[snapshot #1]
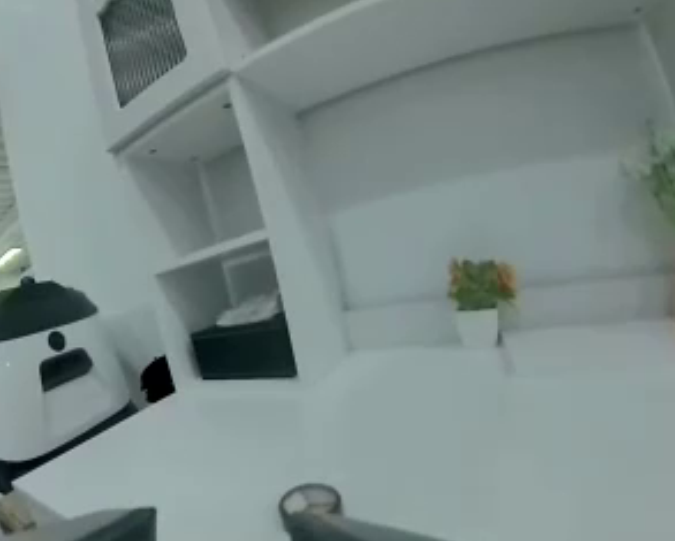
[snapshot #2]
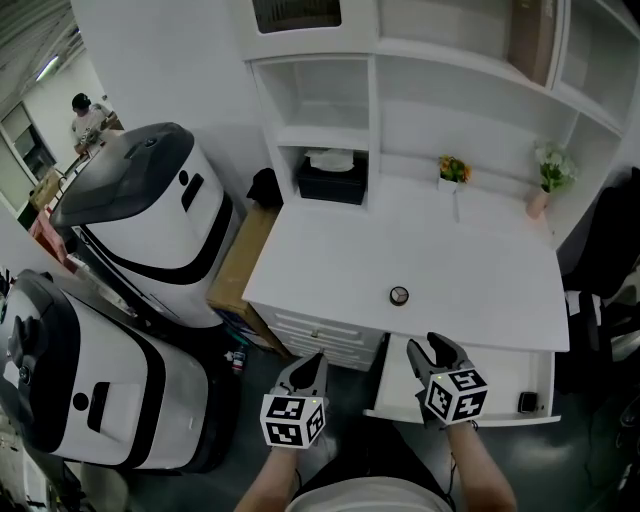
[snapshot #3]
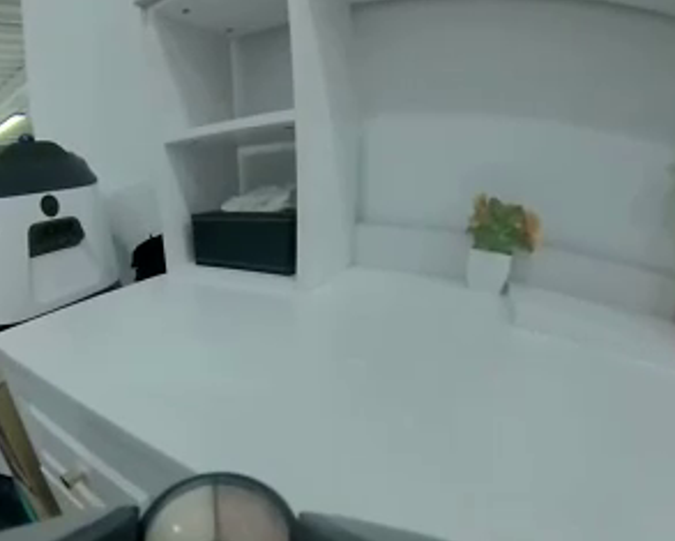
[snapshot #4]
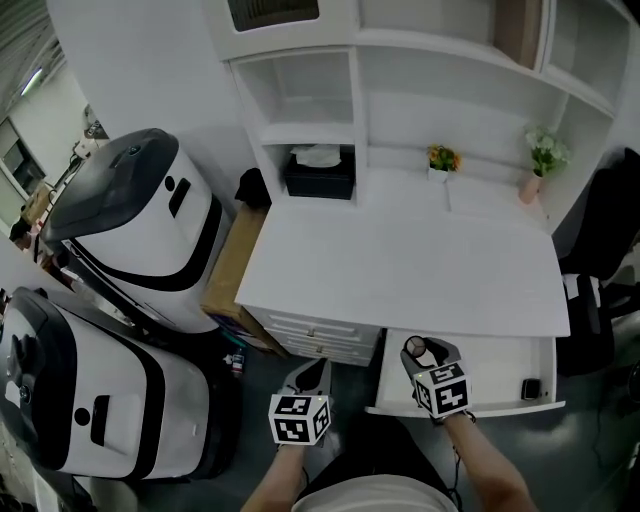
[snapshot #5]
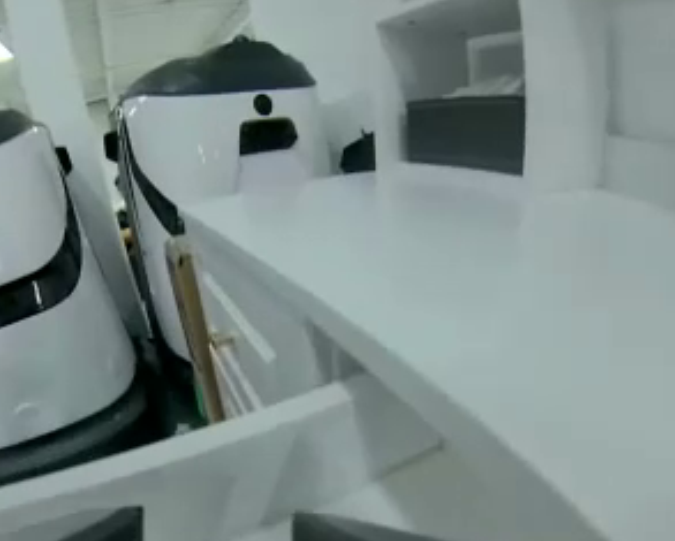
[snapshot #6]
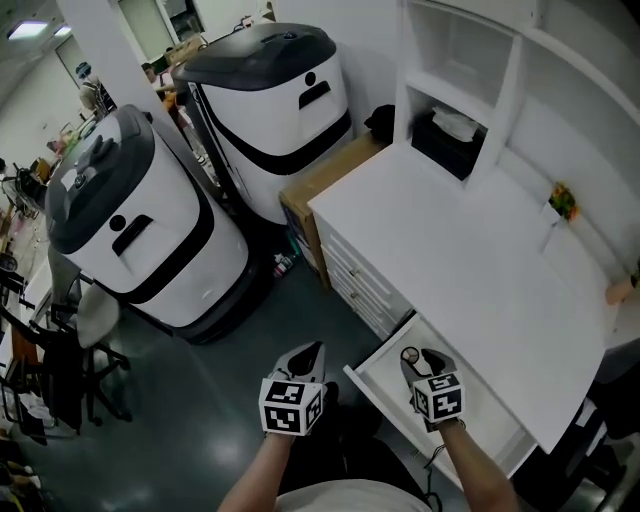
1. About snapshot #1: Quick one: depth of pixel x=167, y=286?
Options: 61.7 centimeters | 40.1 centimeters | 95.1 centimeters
61.7 centimeters
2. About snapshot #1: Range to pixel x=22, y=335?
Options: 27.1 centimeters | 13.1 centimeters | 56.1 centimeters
56.1 centimeters
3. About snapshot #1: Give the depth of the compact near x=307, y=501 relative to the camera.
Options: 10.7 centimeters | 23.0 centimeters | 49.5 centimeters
23.0 centimeters
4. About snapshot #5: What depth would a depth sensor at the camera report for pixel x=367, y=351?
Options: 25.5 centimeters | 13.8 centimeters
13.8 centimeters
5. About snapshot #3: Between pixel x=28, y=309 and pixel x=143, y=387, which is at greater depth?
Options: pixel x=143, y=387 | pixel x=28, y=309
pixel x=28, y=309
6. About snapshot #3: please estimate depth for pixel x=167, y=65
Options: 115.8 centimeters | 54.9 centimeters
54.9 centimeters
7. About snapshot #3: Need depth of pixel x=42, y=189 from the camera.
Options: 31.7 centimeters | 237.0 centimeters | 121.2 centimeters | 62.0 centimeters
62.0 centimeters
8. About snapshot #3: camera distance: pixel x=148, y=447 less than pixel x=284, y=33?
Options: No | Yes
Yes
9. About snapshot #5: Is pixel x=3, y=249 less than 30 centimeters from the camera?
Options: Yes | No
No
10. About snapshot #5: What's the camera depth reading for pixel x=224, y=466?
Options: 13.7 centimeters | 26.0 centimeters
13.7 centimeters
